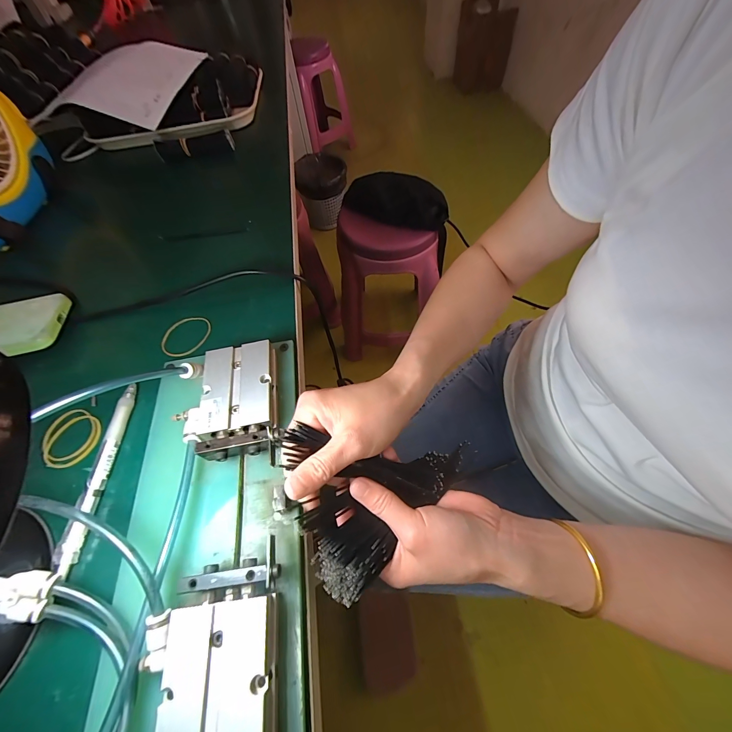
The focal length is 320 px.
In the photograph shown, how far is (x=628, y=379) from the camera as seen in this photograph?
0.207 meters

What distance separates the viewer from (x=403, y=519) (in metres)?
0.204

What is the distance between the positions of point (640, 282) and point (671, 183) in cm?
5.0

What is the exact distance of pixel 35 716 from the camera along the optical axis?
18.3 cm

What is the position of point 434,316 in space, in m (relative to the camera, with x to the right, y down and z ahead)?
(0.062, -0.045, 0.289)

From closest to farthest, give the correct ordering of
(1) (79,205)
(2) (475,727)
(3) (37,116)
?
(1) (79,205)
(3) (37,116)
(2) (475,727)

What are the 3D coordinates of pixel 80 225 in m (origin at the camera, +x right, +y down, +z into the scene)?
(-0.459, -0.225, 0.510)

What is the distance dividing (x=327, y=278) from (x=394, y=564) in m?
1.051

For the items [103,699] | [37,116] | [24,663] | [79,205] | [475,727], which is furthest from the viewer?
[475,727]

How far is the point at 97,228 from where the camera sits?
0.527 m

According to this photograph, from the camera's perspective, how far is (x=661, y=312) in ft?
0.581

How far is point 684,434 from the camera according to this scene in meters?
0.187

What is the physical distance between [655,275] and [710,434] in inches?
3.63

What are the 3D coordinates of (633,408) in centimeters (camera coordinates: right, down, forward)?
(18.0, 2.9, 21.3)

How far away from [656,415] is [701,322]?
6.6 centimetres

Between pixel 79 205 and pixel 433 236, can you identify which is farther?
pixel 433 236

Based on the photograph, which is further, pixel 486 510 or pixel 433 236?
pixel 433 236

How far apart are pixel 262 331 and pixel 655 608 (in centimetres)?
36.0

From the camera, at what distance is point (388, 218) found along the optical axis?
812mm

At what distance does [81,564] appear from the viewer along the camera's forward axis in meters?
0.223

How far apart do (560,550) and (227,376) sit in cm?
26.8

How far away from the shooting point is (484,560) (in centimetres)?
19.2

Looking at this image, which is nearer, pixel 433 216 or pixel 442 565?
pixel 442 565
